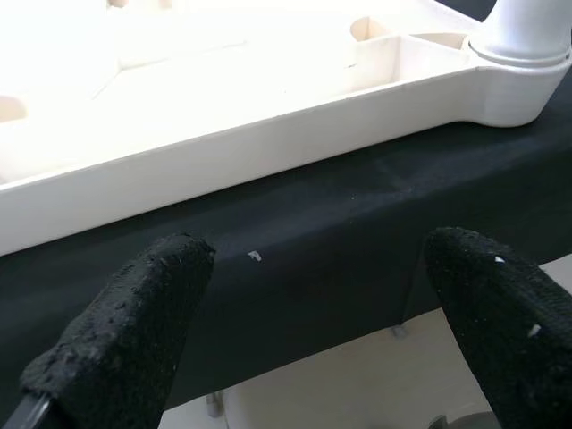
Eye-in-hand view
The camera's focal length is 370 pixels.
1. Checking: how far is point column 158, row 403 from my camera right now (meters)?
About 0.071 meters.
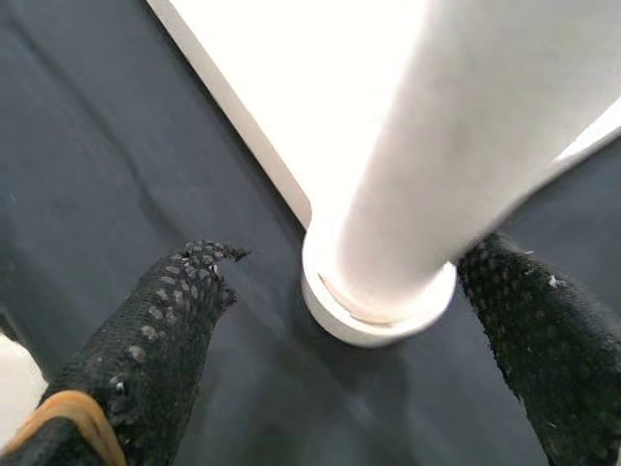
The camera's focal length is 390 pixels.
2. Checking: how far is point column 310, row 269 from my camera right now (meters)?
About 0.115 meters.
